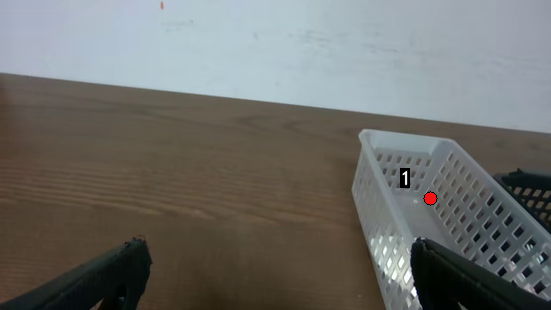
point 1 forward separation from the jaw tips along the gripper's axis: 238mm
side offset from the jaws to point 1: right: 204mm
